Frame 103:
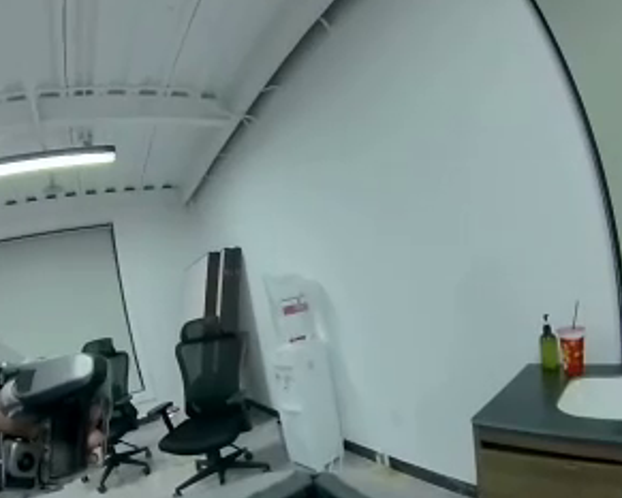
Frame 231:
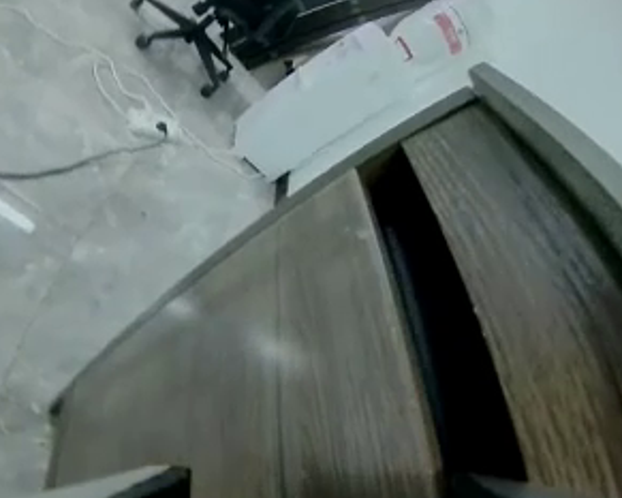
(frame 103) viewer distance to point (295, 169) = 217 cm
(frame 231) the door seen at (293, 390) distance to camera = 11 cm
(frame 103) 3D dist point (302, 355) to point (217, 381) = 66 cm
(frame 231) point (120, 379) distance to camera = 21 cm
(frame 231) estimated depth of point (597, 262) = 8 cm
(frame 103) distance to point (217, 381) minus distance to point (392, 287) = 45 cm
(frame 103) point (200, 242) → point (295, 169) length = 220 cm
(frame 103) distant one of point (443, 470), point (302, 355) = point (302, 355)
